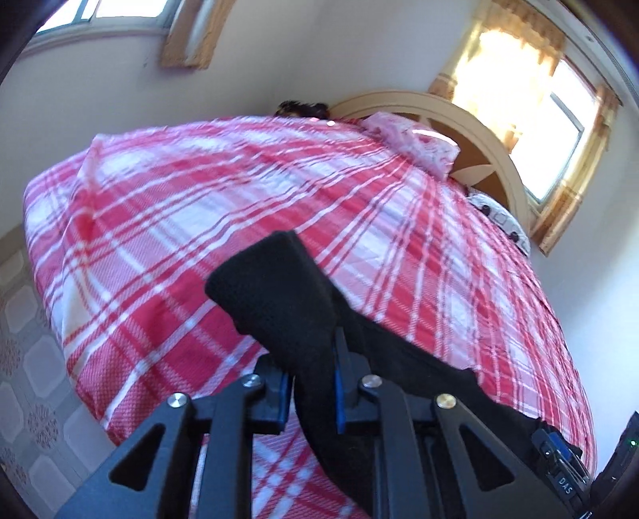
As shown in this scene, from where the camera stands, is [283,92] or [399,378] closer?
[399,378]

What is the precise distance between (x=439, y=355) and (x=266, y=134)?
0.563 m

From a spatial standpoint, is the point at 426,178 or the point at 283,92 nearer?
the point at 426,178

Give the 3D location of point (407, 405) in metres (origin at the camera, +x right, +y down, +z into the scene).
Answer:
(0.029, 0.040, 0.062)

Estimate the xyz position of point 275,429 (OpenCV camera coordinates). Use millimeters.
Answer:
(-11, 48, 64)

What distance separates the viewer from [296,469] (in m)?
0.119

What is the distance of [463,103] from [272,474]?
2.050m

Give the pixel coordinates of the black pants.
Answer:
[280, 295]

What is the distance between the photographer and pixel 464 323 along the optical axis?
302 millimetres

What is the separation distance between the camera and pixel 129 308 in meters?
0.143

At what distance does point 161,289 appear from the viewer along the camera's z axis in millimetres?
166

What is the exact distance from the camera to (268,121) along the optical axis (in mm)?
640

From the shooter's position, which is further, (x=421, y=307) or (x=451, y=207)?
(x=451, y=207)

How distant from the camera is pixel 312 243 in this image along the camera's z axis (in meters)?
0.277

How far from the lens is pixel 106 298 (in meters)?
0.138

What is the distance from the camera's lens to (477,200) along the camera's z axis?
3.989 ft

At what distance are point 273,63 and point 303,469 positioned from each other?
2.067 meters

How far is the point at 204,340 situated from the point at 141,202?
17.3 cm
